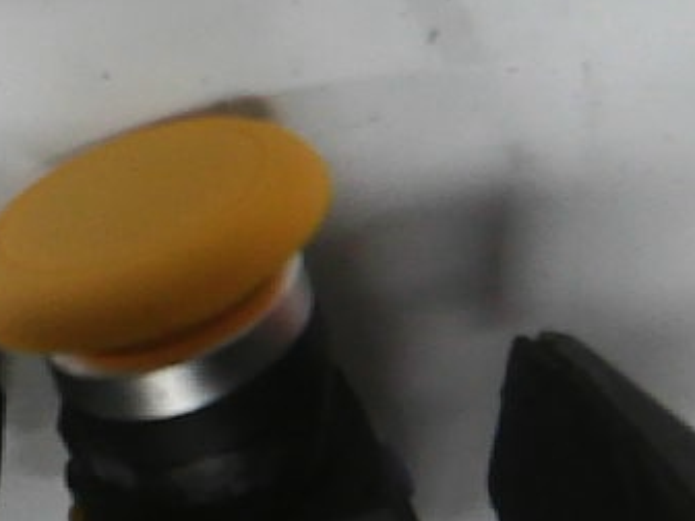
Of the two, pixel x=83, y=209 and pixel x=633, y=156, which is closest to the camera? pixel x=83, y=209
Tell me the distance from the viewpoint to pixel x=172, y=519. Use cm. ~10.5 cm
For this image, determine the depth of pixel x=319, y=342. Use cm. ~10.5 cm
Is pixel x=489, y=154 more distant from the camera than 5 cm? yep
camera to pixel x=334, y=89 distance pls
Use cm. ~11.7 cm
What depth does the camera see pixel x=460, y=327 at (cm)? ~13.2 cm
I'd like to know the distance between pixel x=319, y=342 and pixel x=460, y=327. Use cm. ~3.2 cm
